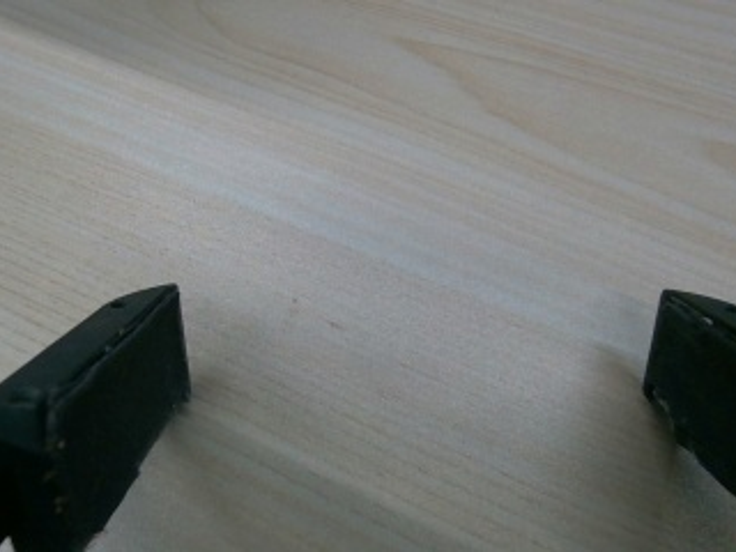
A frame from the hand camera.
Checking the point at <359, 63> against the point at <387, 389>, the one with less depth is the point at <387, 389>.
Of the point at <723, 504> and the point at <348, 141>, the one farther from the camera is the point at <348, 141>.
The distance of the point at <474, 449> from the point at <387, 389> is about twenty millimetres.
